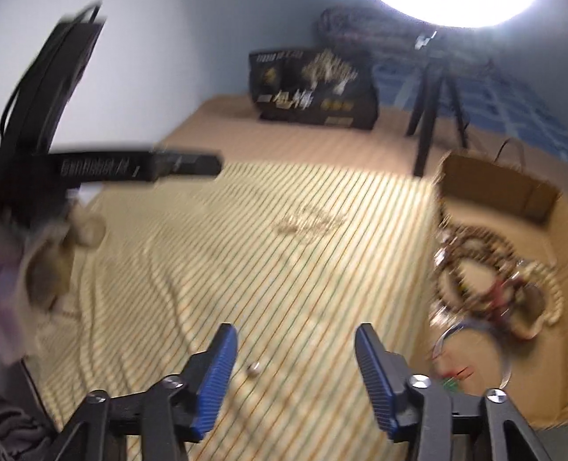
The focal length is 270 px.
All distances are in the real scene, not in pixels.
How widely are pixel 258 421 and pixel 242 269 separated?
0.146 meters

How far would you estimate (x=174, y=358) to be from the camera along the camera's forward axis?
8.30 inches

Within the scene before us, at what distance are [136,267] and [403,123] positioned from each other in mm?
496

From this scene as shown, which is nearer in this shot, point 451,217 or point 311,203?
point 451,217

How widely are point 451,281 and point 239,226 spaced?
0.231 metres

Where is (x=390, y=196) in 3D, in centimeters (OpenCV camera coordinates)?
(12.5, -4.3, 30.4)

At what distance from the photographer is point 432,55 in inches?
10.07

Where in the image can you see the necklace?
(308,224)

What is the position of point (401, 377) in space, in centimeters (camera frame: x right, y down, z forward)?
(3.7, 4.6, 7.1)

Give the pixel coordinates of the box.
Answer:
(567, 275)

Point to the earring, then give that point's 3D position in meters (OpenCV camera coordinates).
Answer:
(253, 368), at (-0.025, 0.106, 0.191)

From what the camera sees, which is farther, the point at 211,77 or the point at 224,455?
the point at 211,77

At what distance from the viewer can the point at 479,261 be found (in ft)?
0.702

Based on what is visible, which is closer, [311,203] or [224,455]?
[224,455]

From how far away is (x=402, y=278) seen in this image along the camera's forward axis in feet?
0.740

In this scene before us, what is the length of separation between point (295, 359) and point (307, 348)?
0.50 inches

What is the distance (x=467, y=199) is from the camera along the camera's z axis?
27.0 centimetres

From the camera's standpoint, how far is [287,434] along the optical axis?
0.154 metres

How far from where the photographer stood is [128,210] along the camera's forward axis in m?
0.385

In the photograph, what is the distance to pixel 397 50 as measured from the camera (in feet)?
2.729
